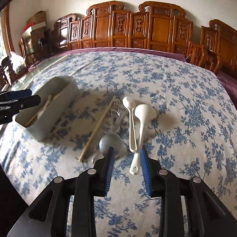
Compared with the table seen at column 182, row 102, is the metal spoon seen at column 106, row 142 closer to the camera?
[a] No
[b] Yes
[b]
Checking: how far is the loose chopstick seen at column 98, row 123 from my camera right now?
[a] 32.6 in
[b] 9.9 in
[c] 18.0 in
[b]
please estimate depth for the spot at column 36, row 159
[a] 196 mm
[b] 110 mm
[a]
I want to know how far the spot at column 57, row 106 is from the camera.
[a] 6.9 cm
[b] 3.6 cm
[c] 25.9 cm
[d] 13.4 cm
[c]
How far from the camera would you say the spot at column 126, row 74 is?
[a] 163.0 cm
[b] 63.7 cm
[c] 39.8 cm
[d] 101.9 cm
[c]
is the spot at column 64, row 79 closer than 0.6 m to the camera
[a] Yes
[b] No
[a]
